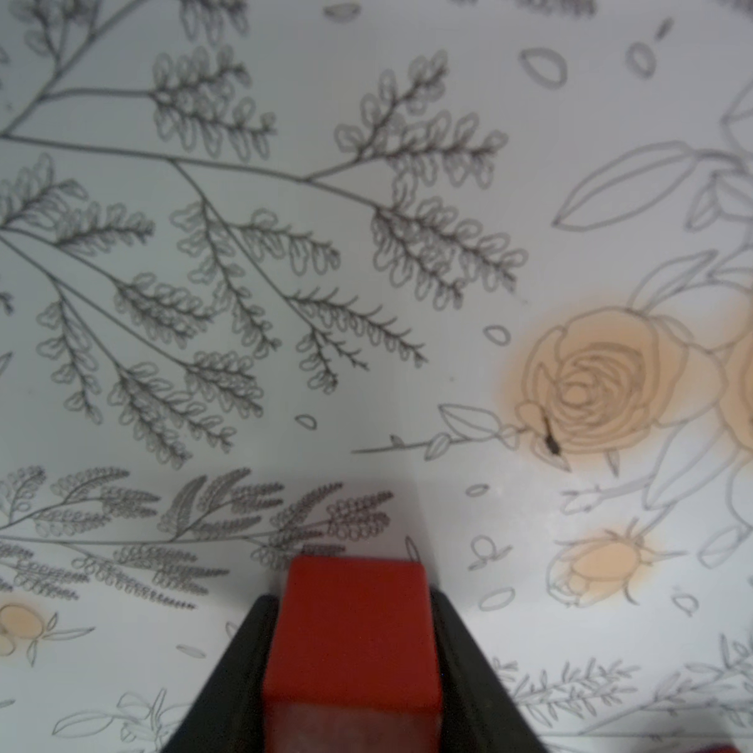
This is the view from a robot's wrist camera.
1. Euclidean distance, fingertips → the red block at (352, 694) in cm?
around 2.6 cm
